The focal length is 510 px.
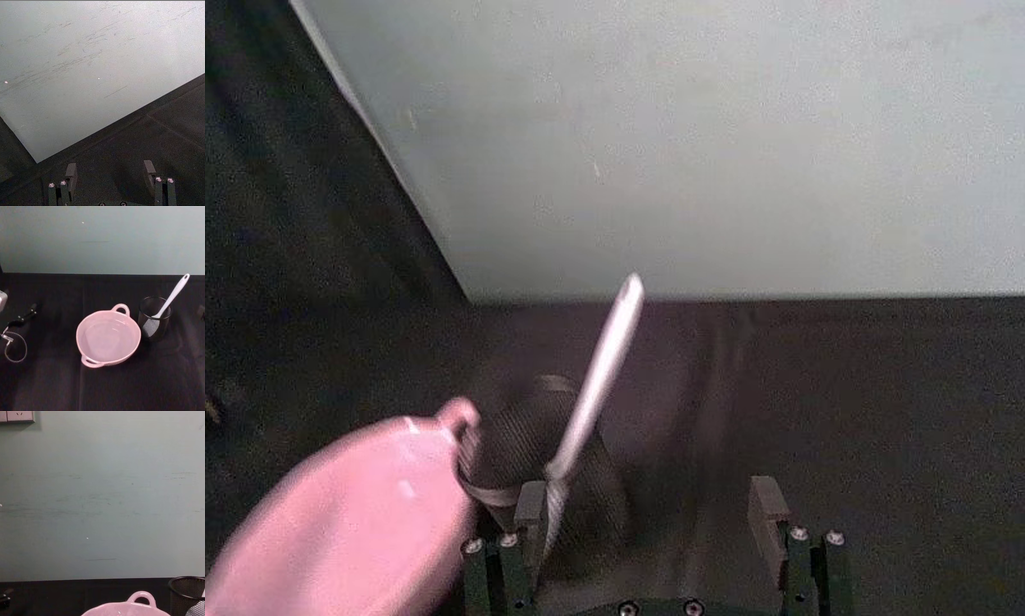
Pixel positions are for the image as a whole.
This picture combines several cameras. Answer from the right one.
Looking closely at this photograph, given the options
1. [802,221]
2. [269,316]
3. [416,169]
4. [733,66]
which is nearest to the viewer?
[733,66]

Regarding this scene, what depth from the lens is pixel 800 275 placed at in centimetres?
82.1

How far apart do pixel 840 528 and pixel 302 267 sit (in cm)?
97.5

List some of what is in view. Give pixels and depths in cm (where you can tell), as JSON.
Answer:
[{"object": "bowl", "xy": [339, 529], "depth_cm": 37.4}, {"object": "spoon", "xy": [596, 372]}, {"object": "cup", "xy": [514, 452], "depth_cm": 33.4}]

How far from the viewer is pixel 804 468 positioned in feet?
1.146

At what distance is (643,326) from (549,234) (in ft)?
1.598

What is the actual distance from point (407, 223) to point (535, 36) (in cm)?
45.5

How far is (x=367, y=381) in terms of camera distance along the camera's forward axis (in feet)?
1.912

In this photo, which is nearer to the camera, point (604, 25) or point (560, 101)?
point (604, 25)

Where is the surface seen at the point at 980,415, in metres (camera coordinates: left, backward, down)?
(-0.248, -0.339, 0.072)

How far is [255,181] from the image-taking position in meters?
0.849

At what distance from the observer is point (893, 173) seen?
67.3 cm

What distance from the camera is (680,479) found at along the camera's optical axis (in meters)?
0.374

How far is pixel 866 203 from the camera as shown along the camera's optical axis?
2.331 feet

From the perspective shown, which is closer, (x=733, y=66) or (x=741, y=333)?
(x=741, y=333)

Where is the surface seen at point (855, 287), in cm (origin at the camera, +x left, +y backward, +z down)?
(-38.4, -80.2, -3.3)

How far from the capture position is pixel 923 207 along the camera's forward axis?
2.262ft

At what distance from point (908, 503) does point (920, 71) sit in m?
0.523
